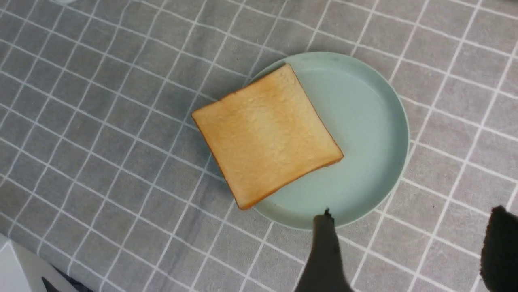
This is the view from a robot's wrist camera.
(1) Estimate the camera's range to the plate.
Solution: 38.9 centimetres
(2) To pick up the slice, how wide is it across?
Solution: 11.0 centimetres
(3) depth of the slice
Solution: 36.6 centimetres
